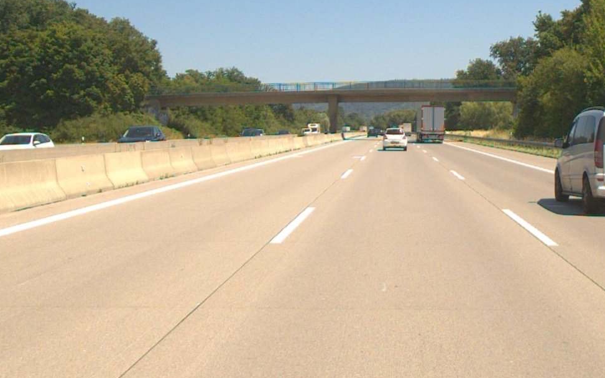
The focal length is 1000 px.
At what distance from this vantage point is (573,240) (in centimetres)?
1364

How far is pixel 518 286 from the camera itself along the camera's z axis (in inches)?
386

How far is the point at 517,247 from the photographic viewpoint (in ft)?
42.2

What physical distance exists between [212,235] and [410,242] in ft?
9.37

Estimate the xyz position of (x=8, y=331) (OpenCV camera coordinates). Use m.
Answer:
(-2.16, 1.00, 7.85)

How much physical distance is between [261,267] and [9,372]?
4.72 meters

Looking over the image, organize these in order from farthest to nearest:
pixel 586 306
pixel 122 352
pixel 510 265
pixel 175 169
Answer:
pixel 175 169, pixel 510 265, pixel 586 306, pixel 122 352

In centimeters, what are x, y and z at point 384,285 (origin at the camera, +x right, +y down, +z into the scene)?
(81, 90, 989)

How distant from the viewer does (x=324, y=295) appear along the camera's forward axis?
9.27m

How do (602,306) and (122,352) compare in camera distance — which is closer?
(122,352)

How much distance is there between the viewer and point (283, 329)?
7.74 metres

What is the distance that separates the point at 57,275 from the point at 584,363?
601cm

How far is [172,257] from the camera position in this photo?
12011 mm

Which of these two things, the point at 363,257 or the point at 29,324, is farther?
the point at 363,257

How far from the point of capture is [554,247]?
502 inches

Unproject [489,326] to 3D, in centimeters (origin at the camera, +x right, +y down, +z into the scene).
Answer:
(146, 102, 781)

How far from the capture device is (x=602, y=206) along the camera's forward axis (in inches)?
676

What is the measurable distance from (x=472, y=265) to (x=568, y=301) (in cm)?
251

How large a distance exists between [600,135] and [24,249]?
992 centimetres

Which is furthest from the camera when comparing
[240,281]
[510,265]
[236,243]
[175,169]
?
[175,169]

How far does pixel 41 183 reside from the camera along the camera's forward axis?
2034 cm

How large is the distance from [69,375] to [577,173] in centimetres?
1482

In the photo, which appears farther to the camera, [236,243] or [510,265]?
[236,243]
